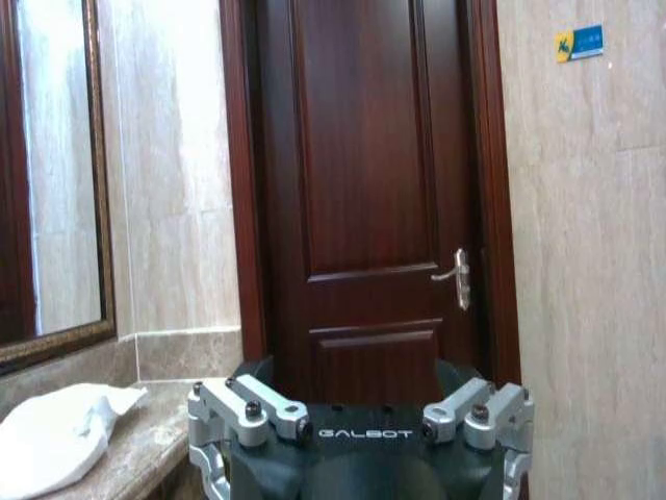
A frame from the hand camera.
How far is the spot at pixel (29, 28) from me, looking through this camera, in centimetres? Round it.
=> 119 centimetres from the camera.
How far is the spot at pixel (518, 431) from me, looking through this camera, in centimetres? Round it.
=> 15 centimetres from the camera.
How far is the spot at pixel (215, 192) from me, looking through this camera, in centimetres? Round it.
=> 111 centimetres from the camera.
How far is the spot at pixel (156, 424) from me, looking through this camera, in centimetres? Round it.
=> 82 centimetres from the camera.
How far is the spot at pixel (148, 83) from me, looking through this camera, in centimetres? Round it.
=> 115 centimetres from the camera.
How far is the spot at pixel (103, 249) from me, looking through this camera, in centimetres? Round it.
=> 101 centimetres from the camera.
